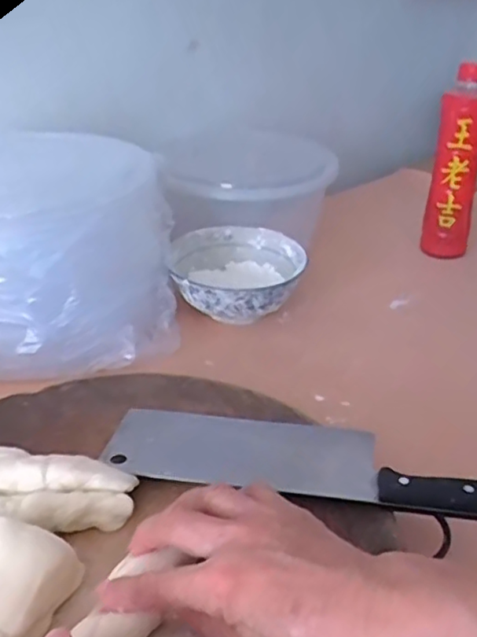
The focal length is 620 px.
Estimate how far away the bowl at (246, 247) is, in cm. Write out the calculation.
Edges: (167, 263), (307, 262)
Real size ≈ 14.9 cm
Size in the image = √((307 - 167)² + (263 - 262)²) = 140 px
Distance from the camera = focal length · real size / size in the image = 620 · 14.9 / 140 = 66.0 cm
